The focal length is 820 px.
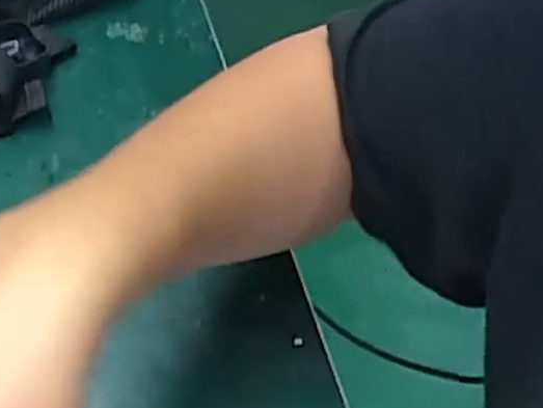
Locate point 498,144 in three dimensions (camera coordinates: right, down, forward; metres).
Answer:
(0.076, -0.020, 0.290)

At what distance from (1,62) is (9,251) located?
0.289 m

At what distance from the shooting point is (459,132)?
0.305m

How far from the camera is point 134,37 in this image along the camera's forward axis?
1.957 ft

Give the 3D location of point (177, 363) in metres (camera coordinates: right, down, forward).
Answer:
(-0.050, 0.083, 0.425)

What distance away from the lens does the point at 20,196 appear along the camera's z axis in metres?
0.502

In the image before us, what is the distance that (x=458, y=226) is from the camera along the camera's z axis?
333mm

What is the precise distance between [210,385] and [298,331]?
0.057m

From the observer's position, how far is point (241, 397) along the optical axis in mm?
426

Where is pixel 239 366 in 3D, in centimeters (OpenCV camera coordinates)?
(-1.8, 8.5, 43.4)

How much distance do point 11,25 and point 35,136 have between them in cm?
9.9

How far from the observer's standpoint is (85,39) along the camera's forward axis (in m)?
0.594

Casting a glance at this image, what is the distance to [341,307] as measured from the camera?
78.5 cm

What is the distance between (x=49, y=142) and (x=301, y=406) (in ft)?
0.748

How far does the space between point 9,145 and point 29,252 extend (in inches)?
10.88

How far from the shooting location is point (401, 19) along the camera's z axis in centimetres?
36.4

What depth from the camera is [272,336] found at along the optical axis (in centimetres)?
44.5
